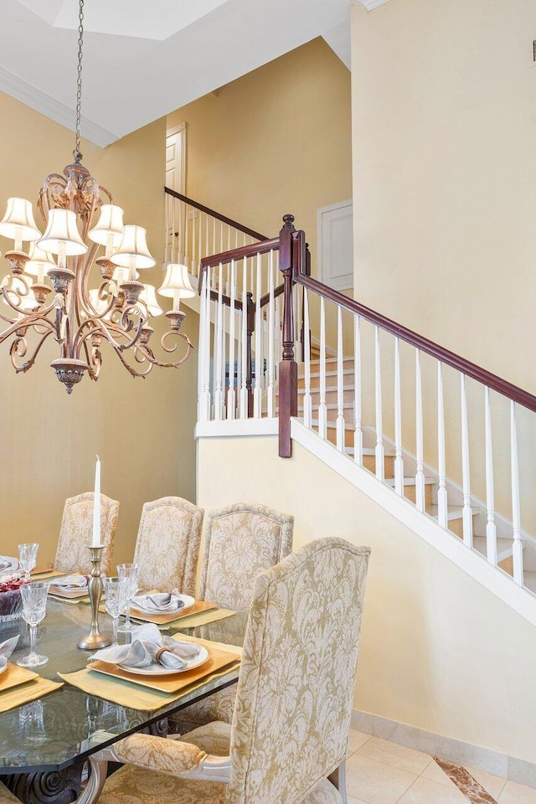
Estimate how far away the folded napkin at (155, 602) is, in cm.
202.1
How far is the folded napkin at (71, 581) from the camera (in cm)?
236.7
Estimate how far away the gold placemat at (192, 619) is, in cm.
199.3
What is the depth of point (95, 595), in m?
1.689
